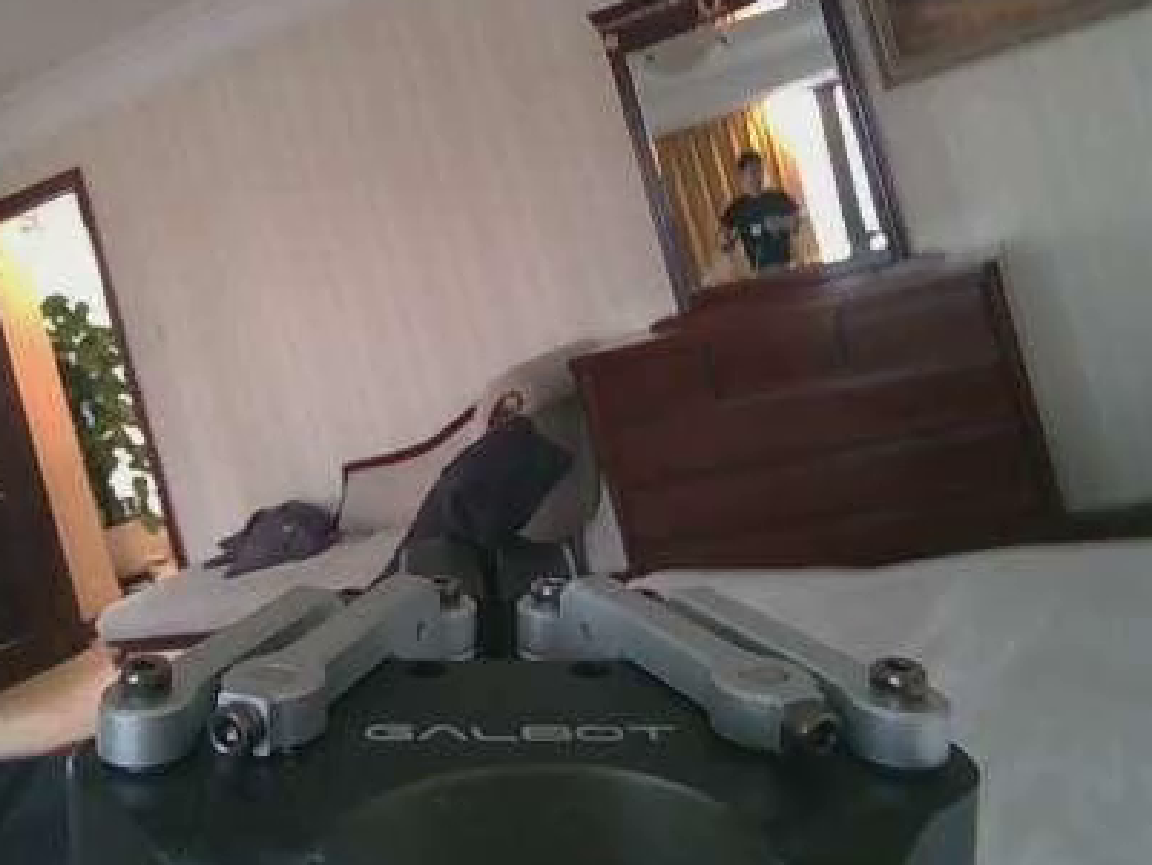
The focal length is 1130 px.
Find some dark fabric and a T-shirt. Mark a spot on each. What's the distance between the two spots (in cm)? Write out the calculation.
Dark fabric: at (282, 533), depth ~ 409.0 cm
T-shirt: at (748, 216), depth ~ 344.1 cm
Offset across the image ~ 186.5 cm
Depth offset = 409.0 - 344.1 = 64.9 cm
Distance = sqrt(offset across the image**2 + depth offset**2) = sqrt(186.5**2 + 64.9**2) = 197.5 cm
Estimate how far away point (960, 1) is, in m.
3.101
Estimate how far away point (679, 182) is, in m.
3.519
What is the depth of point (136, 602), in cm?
403.2
